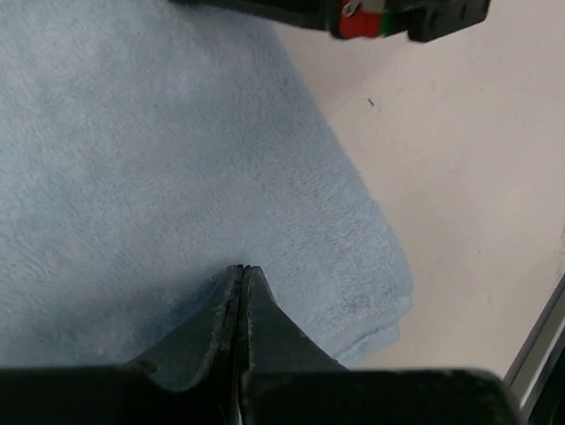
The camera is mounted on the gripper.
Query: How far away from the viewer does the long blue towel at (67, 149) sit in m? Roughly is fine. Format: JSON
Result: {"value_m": 0.13}
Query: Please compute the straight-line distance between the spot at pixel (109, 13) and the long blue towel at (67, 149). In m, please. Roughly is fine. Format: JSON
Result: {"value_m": 0.04}
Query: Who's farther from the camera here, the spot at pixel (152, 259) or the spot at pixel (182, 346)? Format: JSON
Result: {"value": "spot at pixel (152, 259)"}
